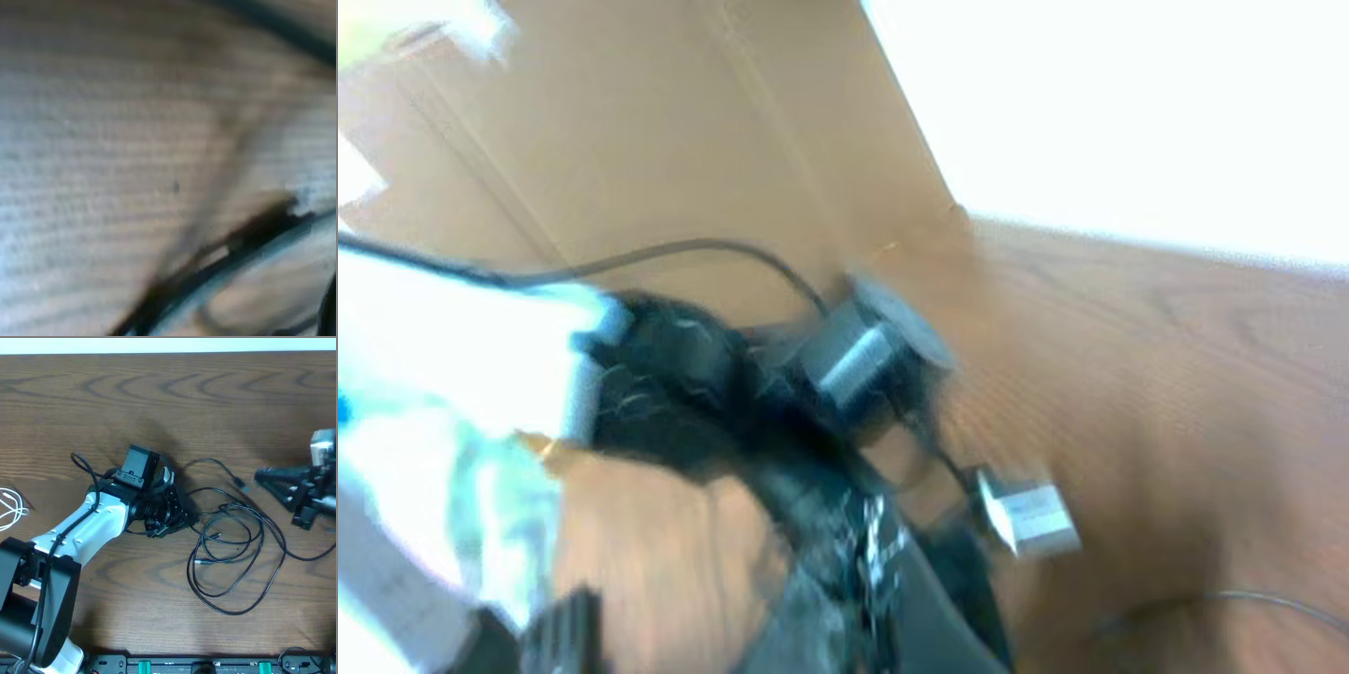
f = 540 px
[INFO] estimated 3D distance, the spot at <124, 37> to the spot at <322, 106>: 0.066 metres.
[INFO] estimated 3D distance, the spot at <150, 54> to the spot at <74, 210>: 0.038 metres.
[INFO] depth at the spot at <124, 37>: 0.110 metres.
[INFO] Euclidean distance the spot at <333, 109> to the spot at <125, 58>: 0.069 metres.
